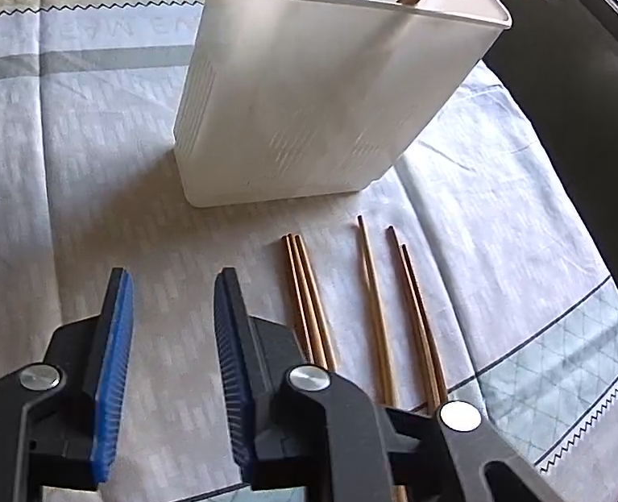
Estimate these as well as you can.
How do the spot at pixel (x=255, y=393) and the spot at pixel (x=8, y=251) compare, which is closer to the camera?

spot at pixel (x=255, y=393)

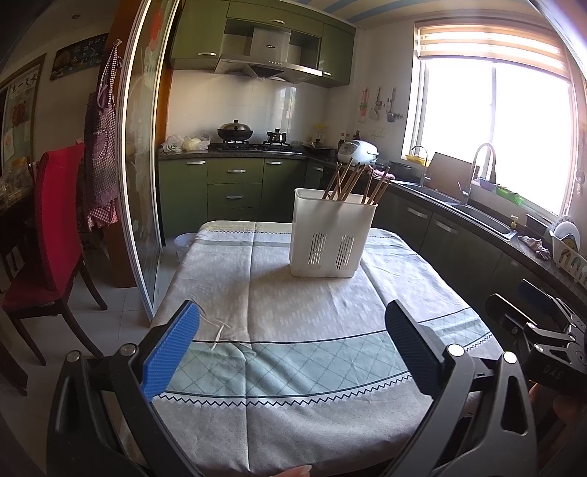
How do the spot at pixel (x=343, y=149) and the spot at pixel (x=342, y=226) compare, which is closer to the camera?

spot at pixel (x=342, y=226)

